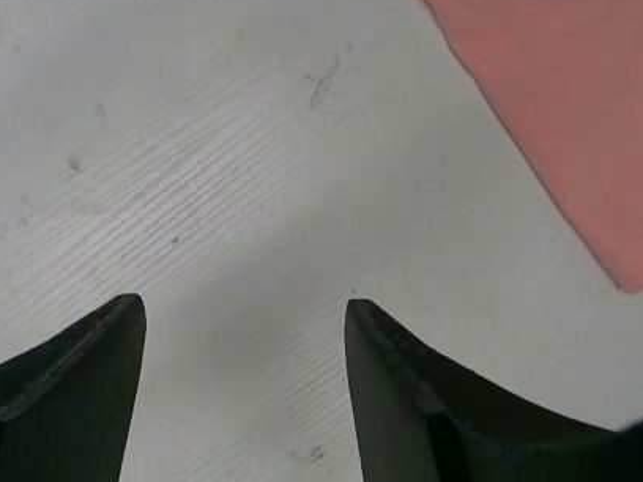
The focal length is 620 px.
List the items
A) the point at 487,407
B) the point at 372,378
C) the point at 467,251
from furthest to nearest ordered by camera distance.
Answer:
the point at 467,251 → the point at 372,378 → the point at 487,407

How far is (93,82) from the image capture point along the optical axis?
298mm

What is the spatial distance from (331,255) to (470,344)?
86 mm

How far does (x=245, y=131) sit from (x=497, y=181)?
13.3cm

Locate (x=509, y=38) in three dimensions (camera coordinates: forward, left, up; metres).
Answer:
(0.326, -0.097, 0.104)

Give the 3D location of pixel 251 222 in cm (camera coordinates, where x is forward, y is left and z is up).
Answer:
(31.0, 3.6, 0.9)

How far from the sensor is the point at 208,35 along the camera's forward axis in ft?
1.005

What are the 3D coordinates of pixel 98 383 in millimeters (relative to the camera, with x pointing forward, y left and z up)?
(110, 41, -26)

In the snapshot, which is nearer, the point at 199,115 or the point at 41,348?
the point at 41,348

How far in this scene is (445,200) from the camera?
12.79 inches

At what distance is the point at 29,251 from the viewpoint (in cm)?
29.4

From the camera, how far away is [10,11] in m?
0.291

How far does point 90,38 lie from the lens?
297mm

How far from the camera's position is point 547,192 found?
33.3 centimetres

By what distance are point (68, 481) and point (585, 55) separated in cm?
32.4

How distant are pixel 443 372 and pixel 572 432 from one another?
0.086ft

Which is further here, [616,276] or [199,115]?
[616,276]

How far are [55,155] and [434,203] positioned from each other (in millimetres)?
193

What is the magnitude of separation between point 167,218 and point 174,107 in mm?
56

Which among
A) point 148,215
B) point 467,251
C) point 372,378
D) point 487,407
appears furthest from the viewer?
point 467,251

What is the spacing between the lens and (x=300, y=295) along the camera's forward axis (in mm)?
314

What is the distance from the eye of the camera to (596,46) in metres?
0.331
